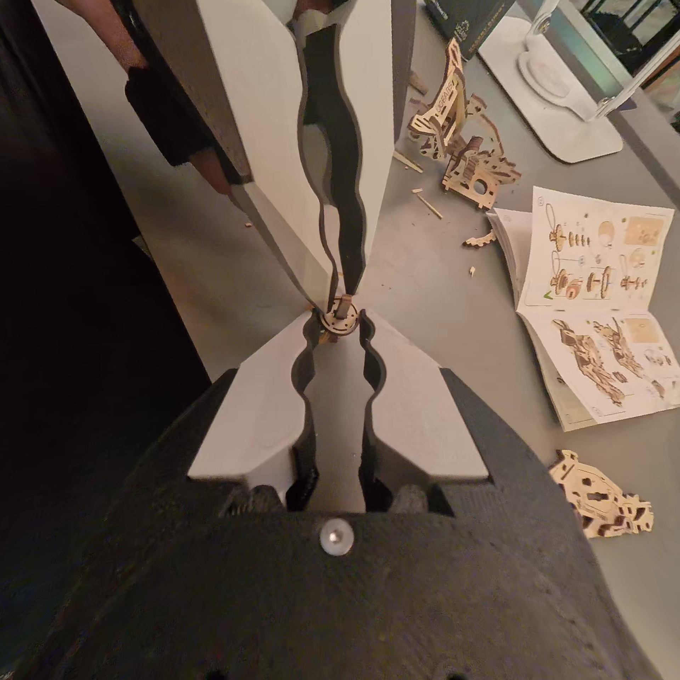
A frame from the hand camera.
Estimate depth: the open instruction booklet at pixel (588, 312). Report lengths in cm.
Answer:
It's roughly 23.8 centimetres from the lens.
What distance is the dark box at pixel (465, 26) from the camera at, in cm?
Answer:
Roughly 28.6 centimetres.
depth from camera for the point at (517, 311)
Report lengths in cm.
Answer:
That's 21.3 centimetres.
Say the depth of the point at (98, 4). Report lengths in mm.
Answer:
Roughly 78 millimetres from the viewpoint.
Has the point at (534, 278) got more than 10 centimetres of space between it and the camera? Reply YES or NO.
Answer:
YES
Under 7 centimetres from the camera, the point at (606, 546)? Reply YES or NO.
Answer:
NO
